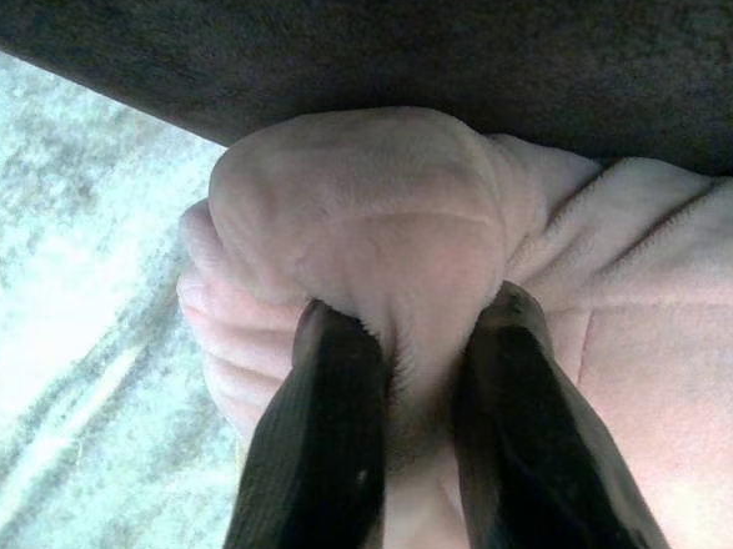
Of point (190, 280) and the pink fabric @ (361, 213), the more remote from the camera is point (190, 280).
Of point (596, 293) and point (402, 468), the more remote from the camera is point (596, 293).
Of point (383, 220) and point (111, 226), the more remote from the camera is point (111, 226).
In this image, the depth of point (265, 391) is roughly 105 mm.
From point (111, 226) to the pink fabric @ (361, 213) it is 433 mm.
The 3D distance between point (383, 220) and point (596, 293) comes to 52 mm.
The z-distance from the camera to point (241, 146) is 95 mm.
